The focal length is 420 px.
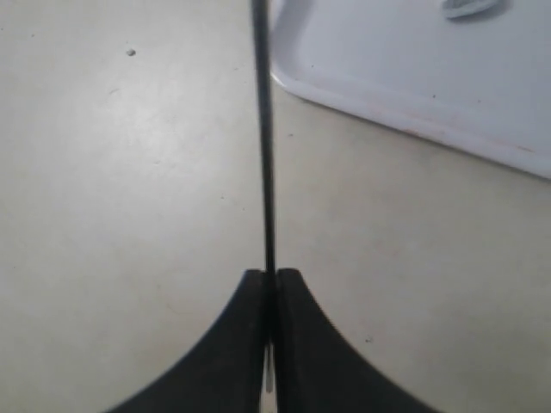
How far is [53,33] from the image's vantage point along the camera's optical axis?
29.7 centimetres

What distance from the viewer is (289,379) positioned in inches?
2.77

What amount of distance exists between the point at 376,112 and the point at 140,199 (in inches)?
5.63

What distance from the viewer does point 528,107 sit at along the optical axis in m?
0.180

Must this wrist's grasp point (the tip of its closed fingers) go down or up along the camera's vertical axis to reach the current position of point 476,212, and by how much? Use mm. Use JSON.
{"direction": "up", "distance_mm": 22}

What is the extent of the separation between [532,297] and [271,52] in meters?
0.164

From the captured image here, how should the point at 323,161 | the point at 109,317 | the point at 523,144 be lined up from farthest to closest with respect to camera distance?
1. the point at 109,317
2. the point at 323,161
3. the point at 523,144

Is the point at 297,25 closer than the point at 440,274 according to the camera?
No

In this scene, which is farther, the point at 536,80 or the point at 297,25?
the point at 297,25

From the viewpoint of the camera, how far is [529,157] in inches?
6.85

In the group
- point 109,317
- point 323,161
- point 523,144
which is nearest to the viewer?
point 523,144

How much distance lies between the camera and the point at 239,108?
0.234m

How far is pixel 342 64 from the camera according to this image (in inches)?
8.42

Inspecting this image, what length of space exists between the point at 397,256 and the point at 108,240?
6.60 inches

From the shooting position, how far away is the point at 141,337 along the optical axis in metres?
0.237

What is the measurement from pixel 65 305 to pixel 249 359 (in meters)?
0.227

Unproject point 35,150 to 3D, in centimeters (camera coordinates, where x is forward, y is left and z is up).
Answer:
(28.9, 16.1, 2.6)

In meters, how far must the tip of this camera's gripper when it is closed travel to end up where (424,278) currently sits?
0.094

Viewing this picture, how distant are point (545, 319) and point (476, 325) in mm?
25

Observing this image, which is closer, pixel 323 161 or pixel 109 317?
pixel 323 161

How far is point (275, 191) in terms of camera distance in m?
0.219

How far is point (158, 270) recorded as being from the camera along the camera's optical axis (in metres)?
0.239

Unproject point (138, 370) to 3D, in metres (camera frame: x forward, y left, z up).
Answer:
(0.235, 0.075, -0.100)

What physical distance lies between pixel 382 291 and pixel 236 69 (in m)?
0.141

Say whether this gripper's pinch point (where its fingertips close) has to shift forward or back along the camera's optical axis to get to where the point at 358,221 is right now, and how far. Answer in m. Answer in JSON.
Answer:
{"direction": "forward", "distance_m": 0.081}

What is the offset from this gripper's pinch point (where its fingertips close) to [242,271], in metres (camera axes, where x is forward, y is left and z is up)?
(0.100, 0.016, -0.011)

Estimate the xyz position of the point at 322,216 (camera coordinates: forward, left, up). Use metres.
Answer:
(0.208, -0.024, -0.014)
